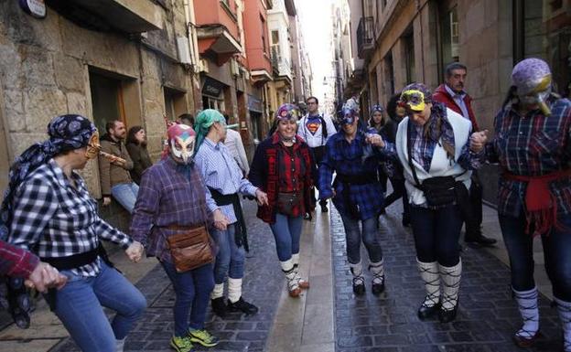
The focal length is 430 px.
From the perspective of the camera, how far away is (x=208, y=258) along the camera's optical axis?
314cm

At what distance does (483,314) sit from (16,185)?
11.2 feet

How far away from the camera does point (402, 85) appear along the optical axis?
1441 centimetres

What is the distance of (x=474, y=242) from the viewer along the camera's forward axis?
527 cm

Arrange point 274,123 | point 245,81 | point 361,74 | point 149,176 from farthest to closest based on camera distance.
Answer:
1. point 361,74
2. point 245,81
3. point 274,123
4. point 149,176

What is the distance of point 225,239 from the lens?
3.69m

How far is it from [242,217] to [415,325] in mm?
1735

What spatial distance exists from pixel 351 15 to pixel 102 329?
27276 mm

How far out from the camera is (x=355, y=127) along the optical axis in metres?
3.95

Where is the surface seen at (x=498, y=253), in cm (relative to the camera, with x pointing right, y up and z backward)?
(239, -87, -487)

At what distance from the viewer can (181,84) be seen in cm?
998

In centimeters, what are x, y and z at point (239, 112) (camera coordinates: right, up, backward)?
(-179, 244, -1675)

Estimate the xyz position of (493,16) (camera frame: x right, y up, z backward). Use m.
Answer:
(3.27, 2.51, -6.80)

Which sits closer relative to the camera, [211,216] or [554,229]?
[554,229]

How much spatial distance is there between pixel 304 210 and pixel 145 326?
176 cm

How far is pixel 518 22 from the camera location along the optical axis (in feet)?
21.6

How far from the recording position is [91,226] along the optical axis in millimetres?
2432

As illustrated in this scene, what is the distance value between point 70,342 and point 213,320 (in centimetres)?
117

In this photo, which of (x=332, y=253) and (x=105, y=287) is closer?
(x=105, y=287)

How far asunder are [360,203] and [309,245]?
2.15m

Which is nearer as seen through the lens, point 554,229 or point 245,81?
point 554,229

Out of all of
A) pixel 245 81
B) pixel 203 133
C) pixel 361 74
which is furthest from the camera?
pixel 361 74

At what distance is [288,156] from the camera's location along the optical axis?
405 cm
